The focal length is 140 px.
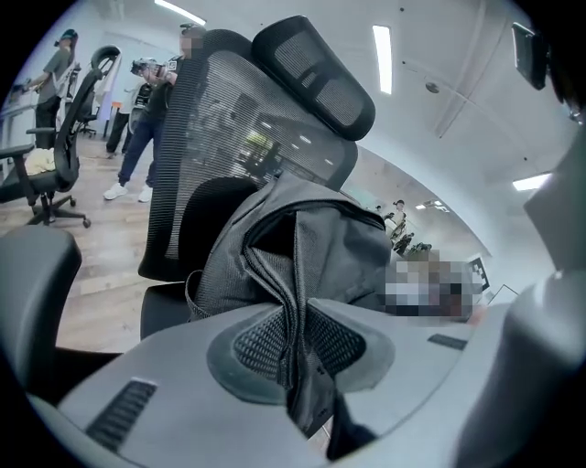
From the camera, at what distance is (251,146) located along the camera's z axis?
242 mm

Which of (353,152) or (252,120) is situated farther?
(353,152)

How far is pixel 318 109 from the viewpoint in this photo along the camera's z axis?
273 millimetres

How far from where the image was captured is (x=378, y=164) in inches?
169.36

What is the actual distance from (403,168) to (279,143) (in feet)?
10.769

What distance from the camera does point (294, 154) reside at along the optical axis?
310 millimetres

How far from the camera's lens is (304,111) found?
10.61 inches

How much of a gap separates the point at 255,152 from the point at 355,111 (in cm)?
30.2

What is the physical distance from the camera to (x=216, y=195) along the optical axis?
23.5 centimetres

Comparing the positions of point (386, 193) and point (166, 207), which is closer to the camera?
point (166, 207)

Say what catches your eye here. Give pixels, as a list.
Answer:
- bag (303, 238)

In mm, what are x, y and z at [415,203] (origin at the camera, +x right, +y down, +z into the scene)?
(4166, -1013, 3822)

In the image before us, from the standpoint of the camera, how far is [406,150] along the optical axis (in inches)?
86.88

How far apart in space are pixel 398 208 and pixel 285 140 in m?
5.409

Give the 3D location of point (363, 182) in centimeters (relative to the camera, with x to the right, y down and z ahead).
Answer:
(262.8, -190.8, 473.3)

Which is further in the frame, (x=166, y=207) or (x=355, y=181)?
(x=355, y=181)

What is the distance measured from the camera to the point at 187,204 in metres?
0.207

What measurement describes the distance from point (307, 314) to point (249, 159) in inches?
11.01
